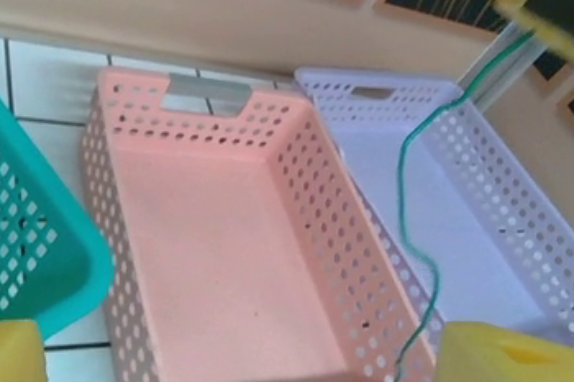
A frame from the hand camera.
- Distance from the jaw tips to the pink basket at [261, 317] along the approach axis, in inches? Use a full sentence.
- Only counting the approach direction, the pink basket at [261, 317] is forward of the fingertip plane by 12.4 inches.
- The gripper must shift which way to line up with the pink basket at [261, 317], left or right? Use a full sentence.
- Compared with the jaws, the pink basket at [261, 317] is off to the right.
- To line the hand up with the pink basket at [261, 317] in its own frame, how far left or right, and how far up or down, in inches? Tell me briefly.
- It's 0.8 inches to the right and 11.6 inches down.
